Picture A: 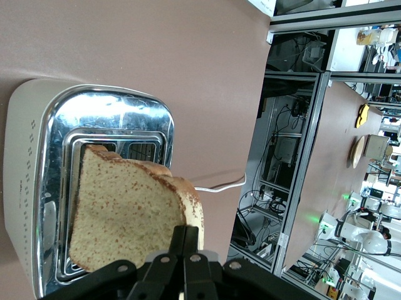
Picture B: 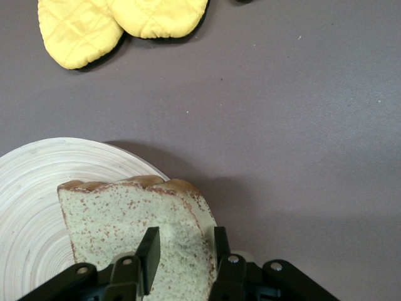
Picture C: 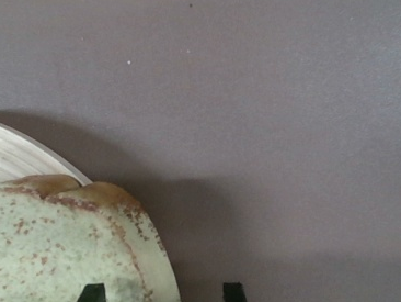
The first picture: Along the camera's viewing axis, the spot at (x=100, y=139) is 23.8 centimetres out.
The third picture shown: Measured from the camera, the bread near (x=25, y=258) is 17.7 centimetres away.
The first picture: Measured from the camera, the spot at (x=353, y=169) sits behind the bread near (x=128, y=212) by 209.3 centimetres.
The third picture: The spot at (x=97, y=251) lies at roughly 16.1 centimetres from the camera.
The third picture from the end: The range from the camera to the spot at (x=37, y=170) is 21.3 centimetres.
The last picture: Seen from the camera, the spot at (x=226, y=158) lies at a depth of 21.8 centimetres.
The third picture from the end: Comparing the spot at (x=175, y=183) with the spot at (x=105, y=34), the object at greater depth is the spot at (x=105, y=34).
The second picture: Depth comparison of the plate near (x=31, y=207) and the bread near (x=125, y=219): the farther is the plate.
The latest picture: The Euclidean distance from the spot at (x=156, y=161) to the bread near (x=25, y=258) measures 8.0 centimetres.
